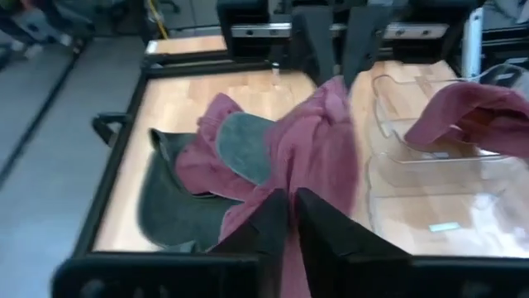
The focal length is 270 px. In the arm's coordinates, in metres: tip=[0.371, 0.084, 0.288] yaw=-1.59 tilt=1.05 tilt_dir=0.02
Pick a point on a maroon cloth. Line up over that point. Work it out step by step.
Maroon cloth: pixel (474, 112)
Going straight down, the gripper lands: below the image
Offset right in the image ≈ 0.278 m
Offset up in the image ≈ 0.233 m
Image right, in the arm's axes = (cos(yaw), sin(yaw)) = (cos(-1.59), sin(-1.59)) = (-0.019, -1.000)
Image up, in the arm's axes = (-sin(yaw), cos(yaw)) = (1.000, -0.019)
Move = offset right · image right + offset up · image up = 0.278 · (-0.019, -1.000) + 0.233 · (1.000, -0.019) = (0.228, -0.282) m
Target = tip + move = (0.371, 0.084) + (0.228, -0.282) = (0.599, -0.198) m
Distance to move = √(0.228² + (-0.282)²) = 0.363 m
Lined up before moving (within 0.02 m)? 0.363 ≥ 0.02, so no
